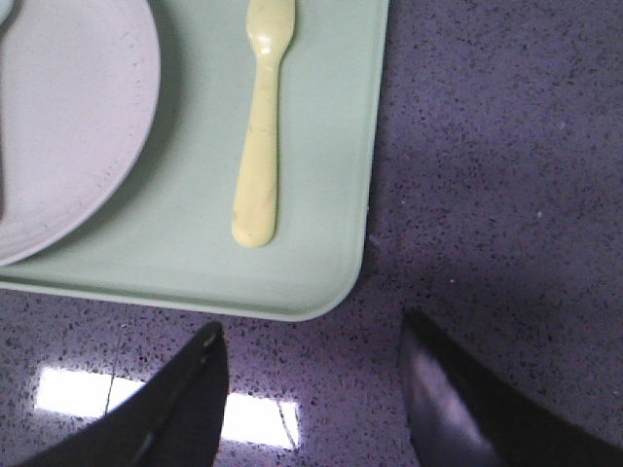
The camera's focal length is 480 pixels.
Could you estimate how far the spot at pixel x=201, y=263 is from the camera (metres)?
about 0.249 metres
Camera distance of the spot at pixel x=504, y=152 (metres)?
about 0.260 metres
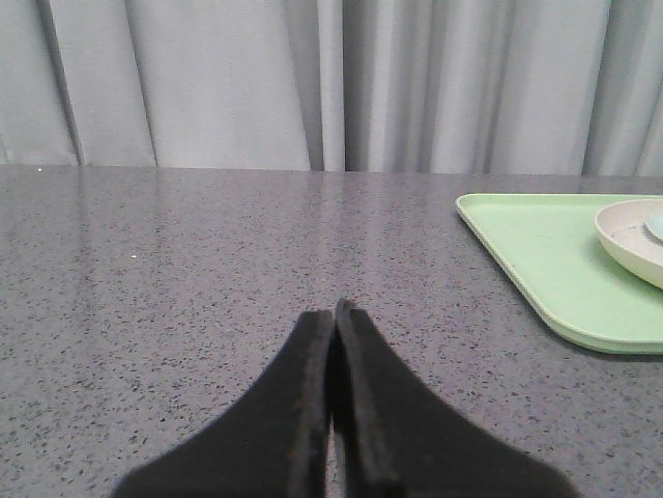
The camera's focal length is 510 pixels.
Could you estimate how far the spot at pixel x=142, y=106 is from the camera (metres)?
about 0.622 metres
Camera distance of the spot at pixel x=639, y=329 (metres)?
about 0.304 metres
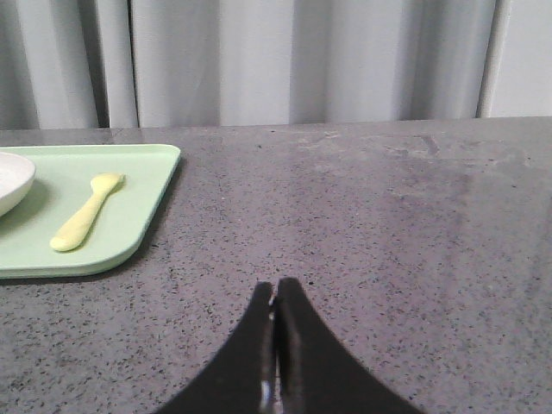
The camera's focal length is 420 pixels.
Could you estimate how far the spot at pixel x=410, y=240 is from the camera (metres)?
about 0.329 metres
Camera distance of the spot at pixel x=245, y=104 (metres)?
about 0.670 metres
